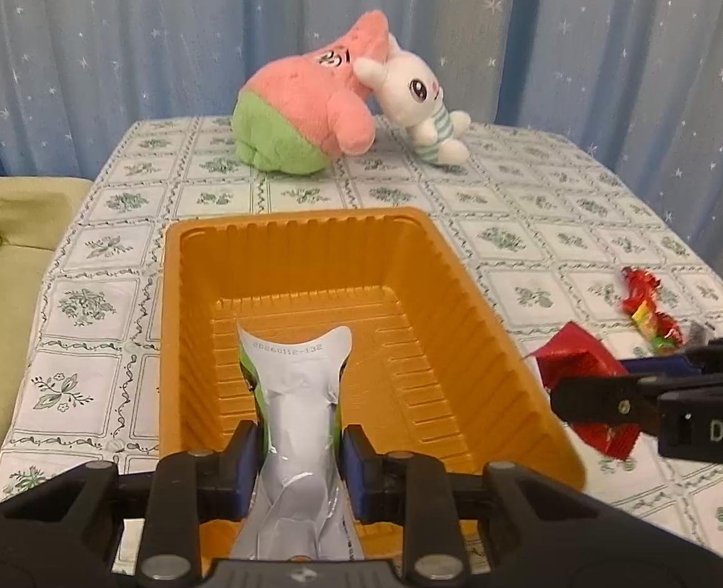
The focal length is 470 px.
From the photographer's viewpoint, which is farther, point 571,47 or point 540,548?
point 571,47

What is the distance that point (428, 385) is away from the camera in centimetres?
33.5

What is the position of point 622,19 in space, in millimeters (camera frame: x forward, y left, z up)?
(712, -546, 555)

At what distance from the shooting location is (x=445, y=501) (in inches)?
3.15

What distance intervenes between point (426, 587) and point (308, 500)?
78 mm

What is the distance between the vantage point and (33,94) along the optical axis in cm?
84.4

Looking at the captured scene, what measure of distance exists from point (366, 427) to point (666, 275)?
1.483 ft

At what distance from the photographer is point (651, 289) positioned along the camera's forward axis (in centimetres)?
43.6

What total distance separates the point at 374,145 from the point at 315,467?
58.4cm

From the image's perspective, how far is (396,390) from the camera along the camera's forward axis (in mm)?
328

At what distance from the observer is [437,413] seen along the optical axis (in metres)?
0.317

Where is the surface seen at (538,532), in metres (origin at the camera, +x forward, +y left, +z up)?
(0.066, -0.031, -0.038)

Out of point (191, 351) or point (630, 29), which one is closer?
point (191, 351)

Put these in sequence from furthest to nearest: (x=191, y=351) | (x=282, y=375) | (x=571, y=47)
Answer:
1. (x=571, y=47)
2. (x=191, y=351)
3. (x=282, y=375)

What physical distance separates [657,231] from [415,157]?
14.72 inches

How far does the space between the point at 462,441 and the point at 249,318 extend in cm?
18.8

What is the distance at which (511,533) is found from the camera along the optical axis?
0.235ft

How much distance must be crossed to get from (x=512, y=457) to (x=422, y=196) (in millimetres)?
354

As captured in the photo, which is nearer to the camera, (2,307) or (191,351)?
(191,351)

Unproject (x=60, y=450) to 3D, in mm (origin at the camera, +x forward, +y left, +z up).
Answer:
(245, 194, -101)

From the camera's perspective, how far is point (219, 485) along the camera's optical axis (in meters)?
0.089

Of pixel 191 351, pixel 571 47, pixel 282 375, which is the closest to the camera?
pixel 282 375

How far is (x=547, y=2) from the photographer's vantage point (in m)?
0.709
